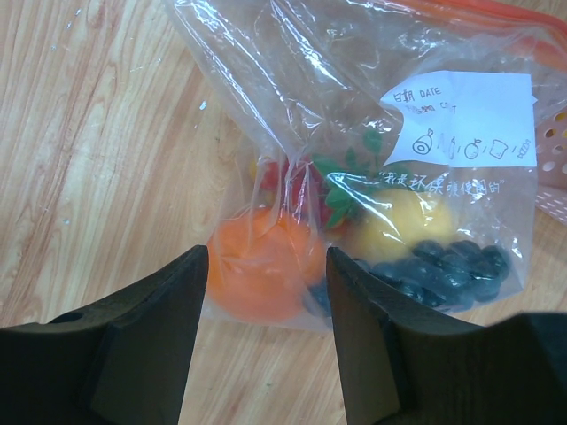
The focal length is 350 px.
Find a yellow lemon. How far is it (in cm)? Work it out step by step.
Location: (400, 219)
Endpoints: (346, 239), (446, 206)
Apparent span = sqrt((446 - 346)**2 + (239 - 206)**2) = 105 px
Real span ~ 5.8 cm
Distance from the camera = focal length * real span / apparent span = 350 * 5.8 / 105 = 19.3 cm
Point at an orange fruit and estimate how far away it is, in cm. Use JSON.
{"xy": [267, 257], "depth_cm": 20.7}
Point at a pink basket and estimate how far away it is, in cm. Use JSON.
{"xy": [552, 132], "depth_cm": 28.3}
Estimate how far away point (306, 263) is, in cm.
20.5
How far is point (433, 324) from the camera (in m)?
0.07
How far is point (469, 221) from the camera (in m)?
0.20
